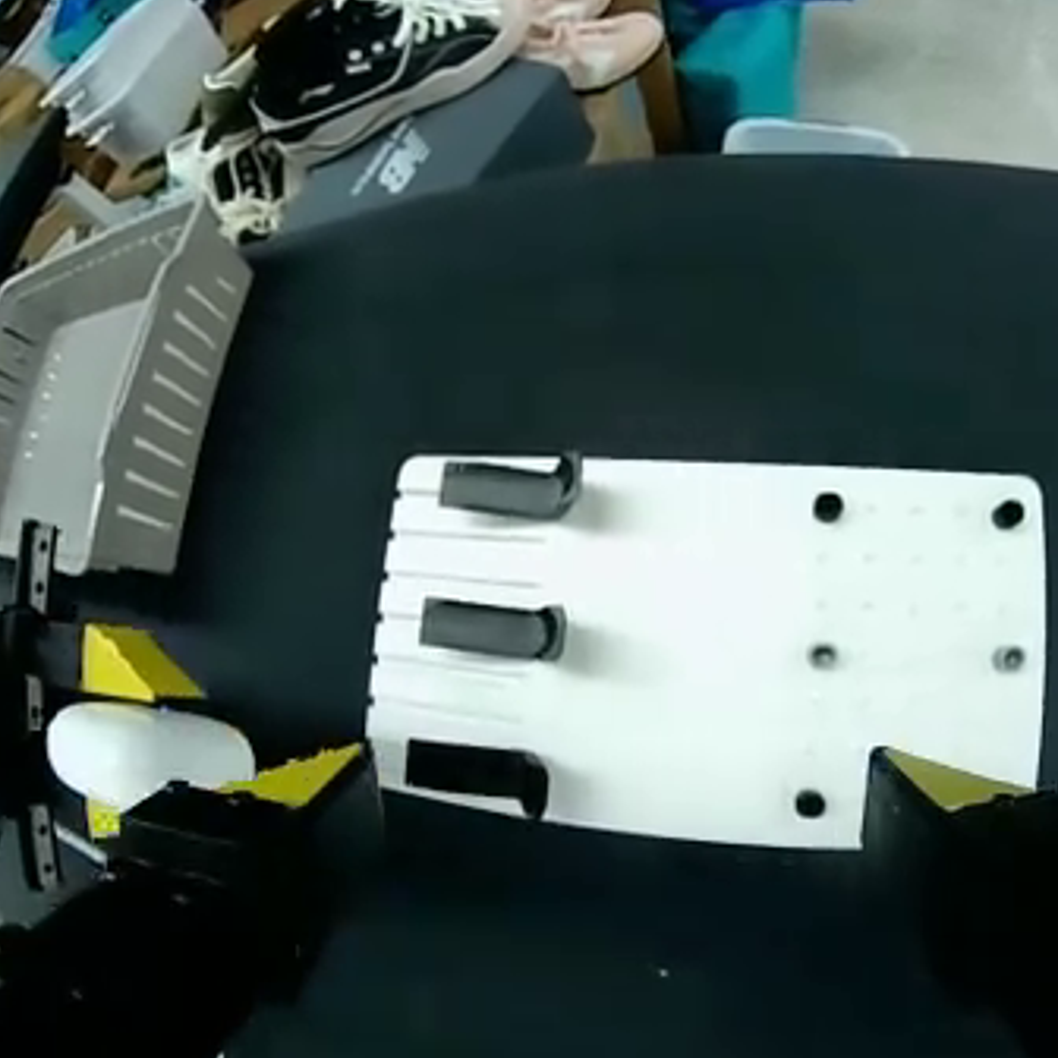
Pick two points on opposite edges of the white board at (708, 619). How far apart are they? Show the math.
Real size ≈ 15.9 cm
Edges: (700, 840), (715, 465)
Size in pixels = √((715 - 700)² + (840 - 465)²) = 375 px
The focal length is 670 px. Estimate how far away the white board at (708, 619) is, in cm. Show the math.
Distance = focal length × real size / size in pixels = 670 × 15.9 / 375 = 28.4 cm
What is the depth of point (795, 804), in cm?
23.8
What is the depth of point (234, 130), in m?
0.59
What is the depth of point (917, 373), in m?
0.28
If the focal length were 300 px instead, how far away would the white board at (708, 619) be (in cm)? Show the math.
Distance = focal length × real size / size in pixels = 300 × 15.9 / 375 = 12.7 cm
